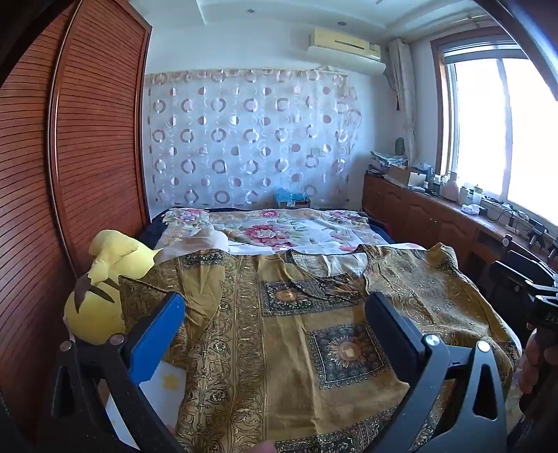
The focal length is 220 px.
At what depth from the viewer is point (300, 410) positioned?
165 millimetres

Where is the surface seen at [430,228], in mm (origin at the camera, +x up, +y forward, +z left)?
(44, 1285, -1160)

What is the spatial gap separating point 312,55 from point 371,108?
862 mm

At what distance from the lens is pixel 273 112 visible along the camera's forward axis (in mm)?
1828

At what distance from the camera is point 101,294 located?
38.5 centimetres

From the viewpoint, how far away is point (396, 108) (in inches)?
73.20

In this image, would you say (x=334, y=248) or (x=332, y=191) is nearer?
(x=334, y=248)

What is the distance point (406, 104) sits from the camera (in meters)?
1.562

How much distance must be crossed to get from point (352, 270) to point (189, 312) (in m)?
0.310

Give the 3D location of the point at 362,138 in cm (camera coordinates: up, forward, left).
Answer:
(103.8, 201.8, -96.4)

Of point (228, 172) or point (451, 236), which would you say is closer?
point (451, 236)

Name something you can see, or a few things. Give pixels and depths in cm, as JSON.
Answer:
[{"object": "bed", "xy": [265, 230], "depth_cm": 124.0}]

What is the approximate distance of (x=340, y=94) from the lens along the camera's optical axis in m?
1.793

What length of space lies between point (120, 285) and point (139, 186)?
103.0cm

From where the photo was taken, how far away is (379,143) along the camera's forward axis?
2.061 m

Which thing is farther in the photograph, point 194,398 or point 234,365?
point 234,365

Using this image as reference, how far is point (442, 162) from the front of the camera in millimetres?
1446

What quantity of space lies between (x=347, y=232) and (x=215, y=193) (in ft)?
4.538
